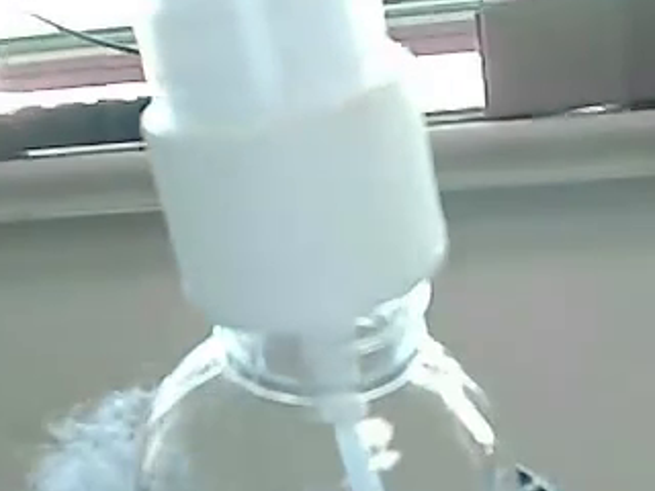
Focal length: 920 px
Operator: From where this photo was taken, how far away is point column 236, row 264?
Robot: 92 millimeters
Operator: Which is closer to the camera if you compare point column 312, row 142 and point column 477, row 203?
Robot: point column 312, row 142
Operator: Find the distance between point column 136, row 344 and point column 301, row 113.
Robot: 420 millimeters
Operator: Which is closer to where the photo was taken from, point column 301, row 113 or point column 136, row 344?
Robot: point column 301, row 113
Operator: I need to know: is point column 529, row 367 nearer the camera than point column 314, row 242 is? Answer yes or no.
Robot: no
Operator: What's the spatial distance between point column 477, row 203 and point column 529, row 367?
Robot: 88 millimeters
